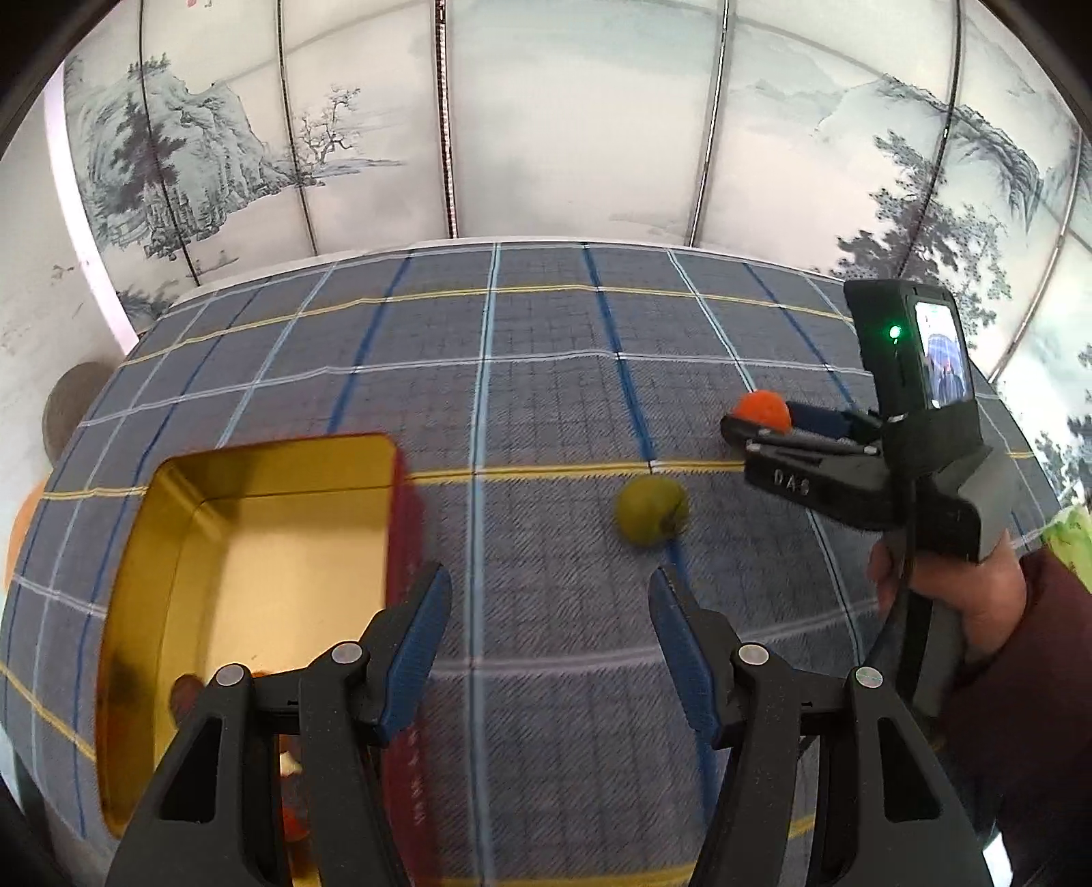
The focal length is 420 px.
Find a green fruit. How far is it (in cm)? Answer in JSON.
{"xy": [652, 510], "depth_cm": 19.4}
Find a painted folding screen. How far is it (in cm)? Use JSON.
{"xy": [547, 123], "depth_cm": 57.5}
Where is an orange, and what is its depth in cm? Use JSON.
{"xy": [762, 408], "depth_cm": 24.0}
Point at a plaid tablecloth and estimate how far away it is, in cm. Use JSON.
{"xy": [547, 383], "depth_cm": 29.1}
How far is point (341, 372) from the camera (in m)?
0.30
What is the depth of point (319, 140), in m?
0.65
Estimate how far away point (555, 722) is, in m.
0.16
